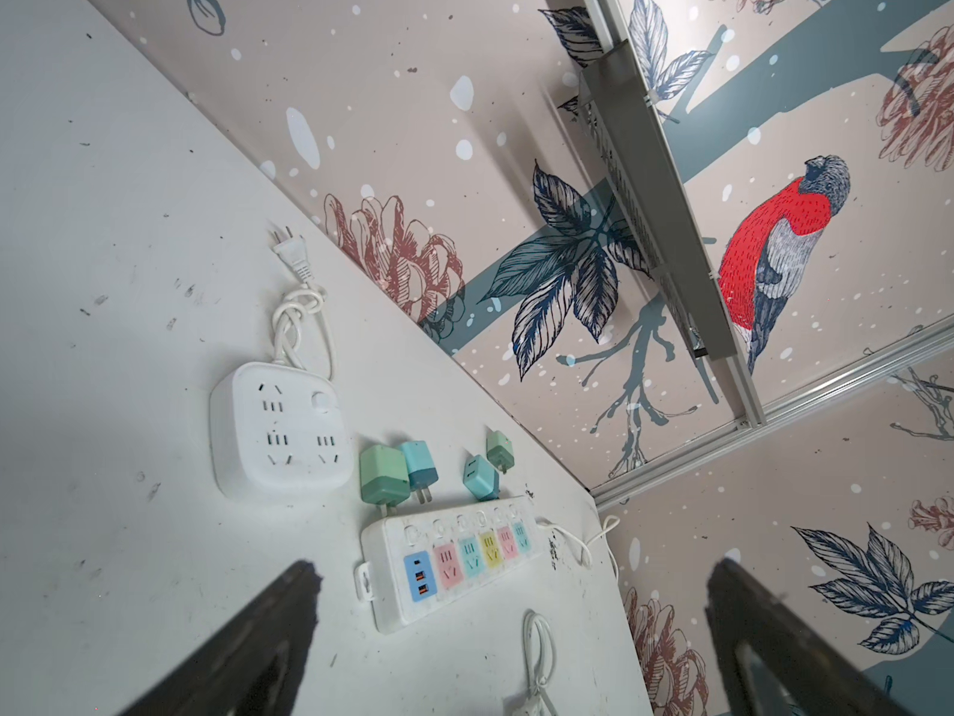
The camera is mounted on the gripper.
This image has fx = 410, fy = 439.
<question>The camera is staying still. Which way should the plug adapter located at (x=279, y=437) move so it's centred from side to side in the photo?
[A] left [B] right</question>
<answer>[B]</answer>
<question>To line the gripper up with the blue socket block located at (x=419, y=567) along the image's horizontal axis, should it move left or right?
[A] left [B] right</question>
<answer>[A]</answer>
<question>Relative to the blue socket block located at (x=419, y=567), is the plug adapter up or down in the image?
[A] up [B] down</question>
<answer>[A]</answer>
